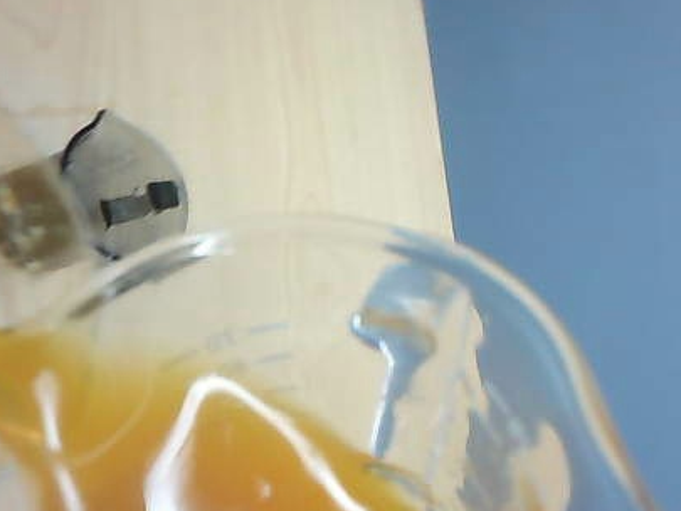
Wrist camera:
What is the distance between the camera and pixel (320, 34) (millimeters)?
I'd estimate 553 mm.

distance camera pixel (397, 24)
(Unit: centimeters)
Roughly 65.2 cm from the viewpoint.

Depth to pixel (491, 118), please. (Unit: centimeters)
The depth is 64.3 cm.

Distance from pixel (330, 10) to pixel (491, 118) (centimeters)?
It comes to 16.8 cm.

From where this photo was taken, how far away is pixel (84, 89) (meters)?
Approximately 0.379 m.

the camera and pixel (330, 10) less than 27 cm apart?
no

